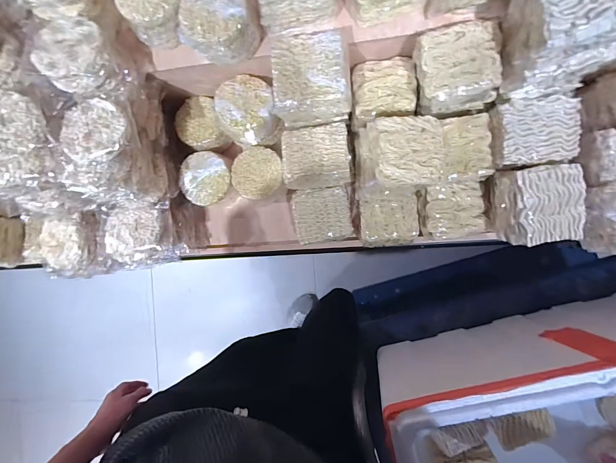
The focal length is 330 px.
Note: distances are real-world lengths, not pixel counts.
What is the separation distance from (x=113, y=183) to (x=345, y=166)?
410mm

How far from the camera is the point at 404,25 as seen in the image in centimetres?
55.2

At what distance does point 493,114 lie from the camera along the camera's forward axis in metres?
0.584

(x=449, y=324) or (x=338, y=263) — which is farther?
(x=338, y=263)

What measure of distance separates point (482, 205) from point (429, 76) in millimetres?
281

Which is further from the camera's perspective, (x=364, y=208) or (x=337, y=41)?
(x=364, y=208)

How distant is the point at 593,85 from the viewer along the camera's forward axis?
543 millimetres

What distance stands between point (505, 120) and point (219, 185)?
1.846ft

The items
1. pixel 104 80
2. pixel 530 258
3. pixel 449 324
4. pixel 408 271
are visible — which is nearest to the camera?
pixel 104 80

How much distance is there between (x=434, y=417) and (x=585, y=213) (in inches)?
16.06

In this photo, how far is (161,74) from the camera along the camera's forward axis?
64.4 cm

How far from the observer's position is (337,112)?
1.844 feet

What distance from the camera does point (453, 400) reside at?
0.473m

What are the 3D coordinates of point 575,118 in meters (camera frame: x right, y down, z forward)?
(0.441, -0.186, 0.543)

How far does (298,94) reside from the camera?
0.535 metres

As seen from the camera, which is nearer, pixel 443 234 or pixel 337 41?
pixel 337 41

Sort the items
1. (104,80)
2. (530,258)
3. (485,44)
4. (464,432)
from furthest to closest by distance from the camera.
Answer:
(530,258) → (464,432) → (104,80) → (485,44)

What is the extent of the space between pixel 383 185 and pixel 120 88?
0.487 meters

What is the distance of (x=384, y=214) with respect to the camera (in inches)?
26.71

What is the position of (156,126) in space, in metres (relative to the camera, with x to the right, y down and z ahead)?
(-0.300, -0.206, 0.651)

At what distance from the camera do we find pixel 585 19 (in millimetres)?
387

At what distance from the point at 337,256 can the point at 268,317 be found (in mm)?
449

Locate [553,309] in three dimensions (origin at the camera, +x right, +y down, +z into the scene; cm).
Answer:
(52.1, 16.4, 69.9)
